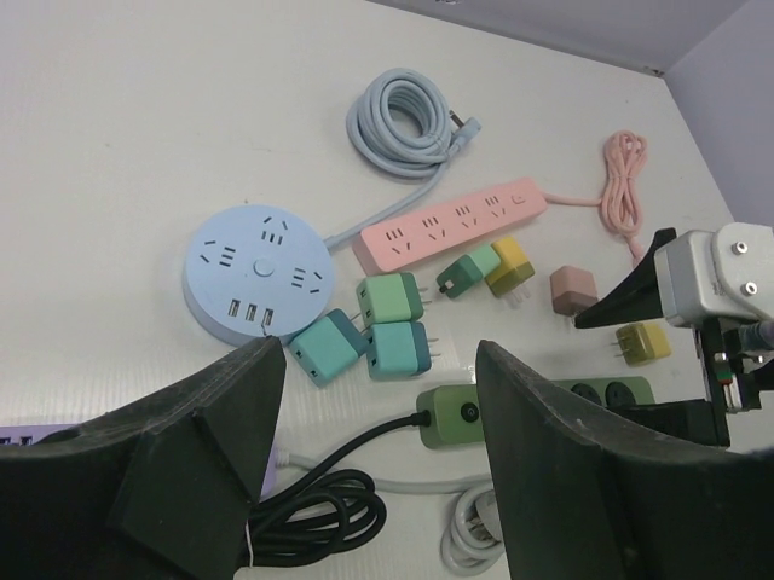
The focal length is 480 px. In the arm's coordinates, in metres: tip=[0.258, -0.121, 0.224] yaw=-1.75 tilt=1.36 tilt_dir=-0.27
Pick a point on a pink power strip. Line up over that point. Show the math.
Pink power strip: at (393, 244)
Spot straight below the gripper: (261, 439)
Error right in the image ≈ 0.085 m
Error up in the image ≈ 0.165 m
Image right, in the arm's axes = (cos(yaw), sin(yaw)) = (cos(-1.75), sin(-1.75)) = (-0.178, -0.984)
Image up, in the arm's axes = (-sin(yaw), cos(yaw)) = (0.984, -0.178)
Move = error right * image right + error up * image up = 0.085 * (-0.178, -0.984) + 0.165 * (0.984, -0.178) = (0.147, -0.113) m
New position = tip + move = (0.258, -0.121) + (0.147, -0.113) = (0.405, -0.234) m
Length of the move = sqrt(0.147^2 + (-0.113)^2) = 0.185 m
Lined up to begin with (within 0.02 m)? 0.185 >= 0.02, so no
